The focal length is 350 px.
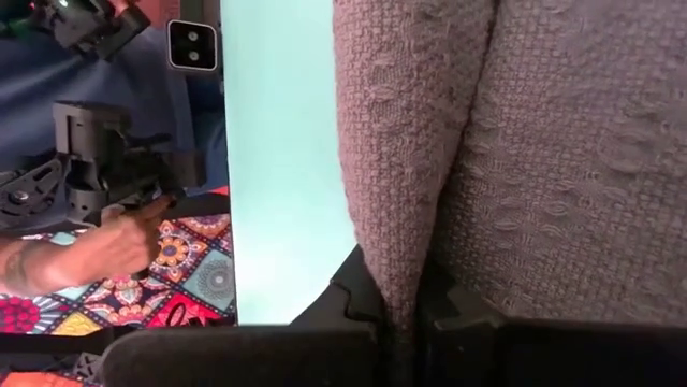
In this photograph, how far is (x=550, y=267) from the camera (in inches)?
3.63

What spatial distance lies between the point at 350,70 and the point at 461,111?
0.031 meters

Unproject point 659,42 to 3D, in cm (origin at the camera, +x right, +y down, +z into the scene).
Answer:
(7.4, -3.5, 8.0)

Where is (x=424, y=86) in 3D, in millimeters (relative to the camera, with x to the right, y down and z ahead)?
(18, -25, 79)

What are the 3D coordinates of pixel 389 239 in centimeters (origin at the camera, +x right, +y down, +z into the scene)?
(1.0, 1.0, 8.0)

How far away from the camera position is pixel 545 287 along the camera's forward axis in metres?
0.093

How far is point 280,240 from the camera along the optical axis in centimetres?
28.0

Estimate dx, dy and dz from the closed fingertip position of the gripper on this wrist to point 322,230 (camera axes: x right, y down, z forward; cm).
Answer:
(-2.5, 0.5, 11.8)

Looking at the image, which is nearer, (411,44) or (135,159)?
(411,44)

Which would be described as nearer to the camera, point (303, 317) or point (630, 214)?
point (303, 317)

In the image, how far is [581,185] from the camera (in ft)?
0.289

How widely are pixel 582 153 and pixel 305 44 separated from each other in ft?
0.641

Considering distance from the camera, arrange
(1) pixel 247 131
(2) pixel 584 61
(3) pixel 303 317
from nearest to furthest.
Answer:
1. (3) pixel 303 317
2. (2) pixel 584 61
3. (1) pixel 247 131

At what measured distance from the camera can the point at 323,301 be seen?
0.066 metres

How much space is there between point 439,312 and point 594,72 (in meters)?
0.071

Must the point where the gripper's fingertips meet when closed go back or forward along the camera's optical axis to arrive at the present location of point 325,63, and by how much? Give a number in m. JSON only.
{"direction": "forward", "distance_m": 0.107}

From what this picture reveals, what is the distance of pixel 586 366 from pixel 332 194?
185 millimetres

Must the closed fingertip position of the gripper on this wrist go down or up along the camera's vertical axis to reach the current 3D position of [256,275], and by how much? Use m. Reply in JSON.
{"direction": "down", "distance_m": 0.058}

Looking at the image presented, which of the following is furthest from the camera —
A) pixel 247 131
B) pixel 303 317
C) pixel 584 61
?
pixel 247 131

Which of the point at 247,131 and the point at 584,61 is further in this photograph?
the point at 247,131

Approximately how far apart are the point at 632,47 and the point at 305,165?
0.614ft

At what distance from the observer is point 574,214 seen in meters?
0.089

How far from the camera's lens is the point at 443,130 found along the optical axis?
8.5 cm

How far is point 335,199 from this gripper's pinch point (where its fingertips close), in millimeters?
107

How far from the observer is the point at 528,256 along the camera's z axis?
0.093 m

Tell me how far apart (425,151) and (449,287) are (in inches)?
1.22

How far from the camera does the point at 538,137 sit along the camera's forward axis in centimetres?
8.9
